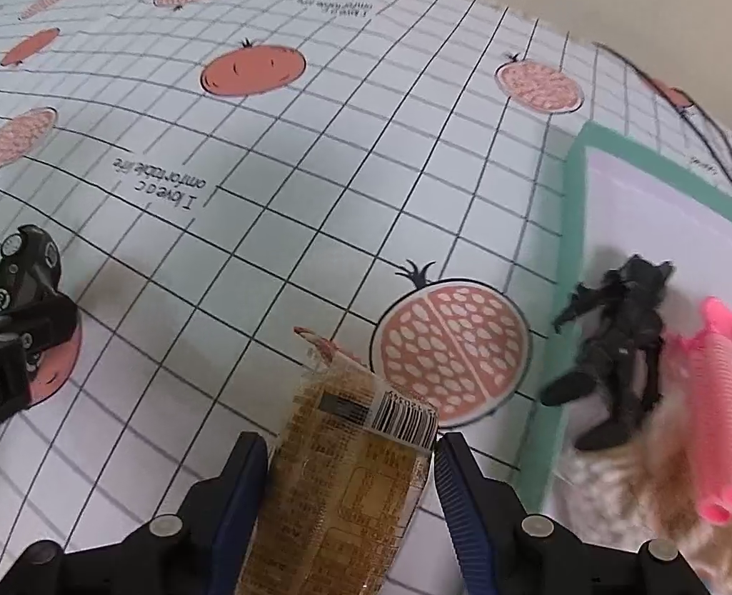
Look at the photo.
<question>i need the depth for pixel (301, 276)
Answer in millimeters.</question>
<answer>187</answer>
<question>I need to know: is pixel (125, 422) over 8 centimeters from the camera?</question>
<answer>Yes</answer>
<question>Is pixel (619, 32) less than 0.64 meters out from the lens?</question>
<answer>Yes</answer>
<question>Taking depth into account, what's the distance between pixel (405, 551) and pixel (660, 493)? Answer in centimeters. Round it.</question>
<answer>10</answer>
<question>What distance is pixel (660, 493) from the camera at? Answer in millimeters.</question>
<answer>118</answer>
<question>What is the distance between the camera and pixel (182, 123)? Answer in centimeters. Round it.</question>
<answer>23</answer>
